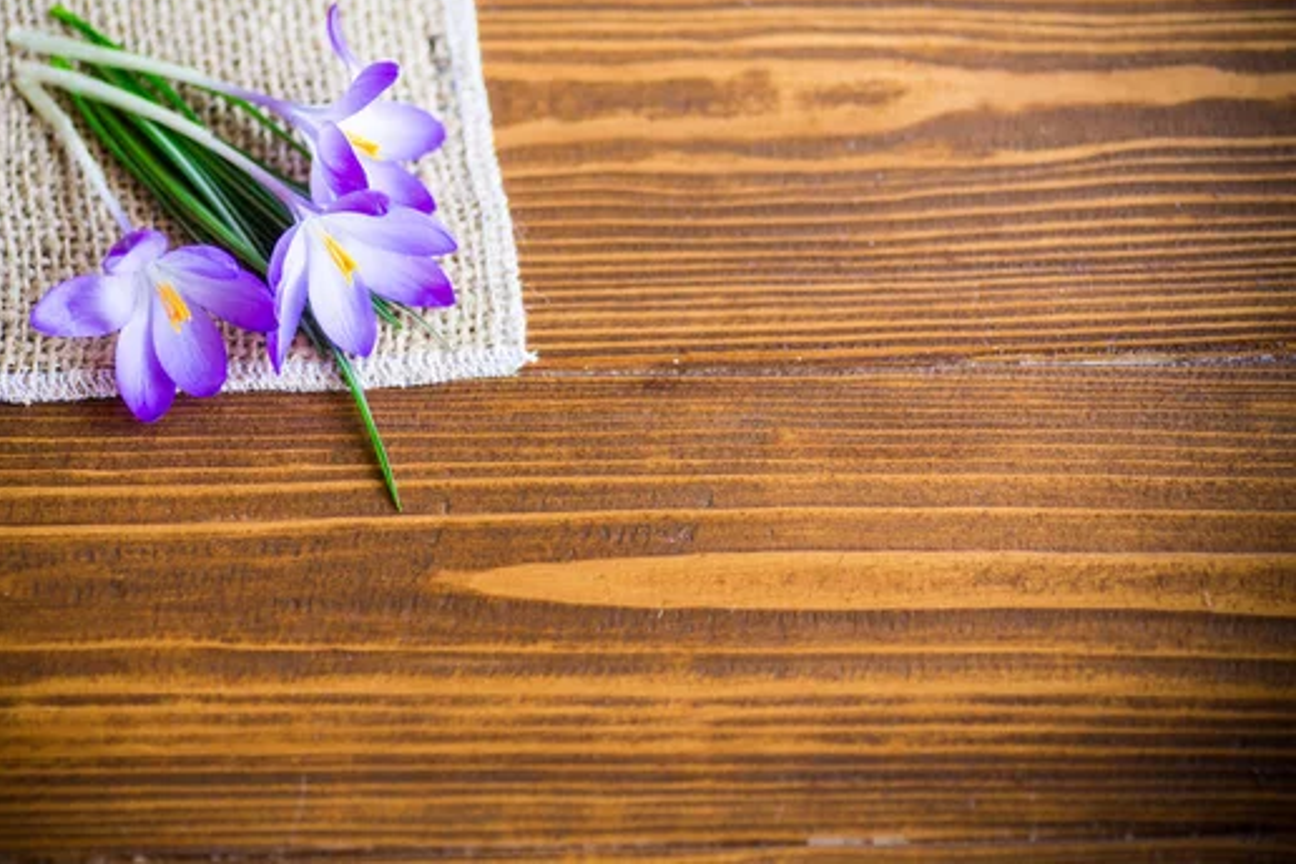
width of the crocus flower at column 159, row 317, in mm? Approximately 58 millimeters.
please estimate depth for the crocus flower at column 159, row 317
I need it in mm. Around 477 millimeters.
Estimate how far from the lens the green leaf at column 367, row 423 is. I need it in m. The depth is 0.489 meters.
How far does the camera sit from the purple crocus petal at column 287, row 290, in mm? That's 472 millimeters.
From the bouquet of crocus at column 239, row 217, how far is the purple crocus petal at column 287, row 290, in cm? Looks like 3.6 centimeters.
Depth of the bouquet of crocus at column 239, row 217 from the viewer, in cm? Maybe 49.9 centimeters.
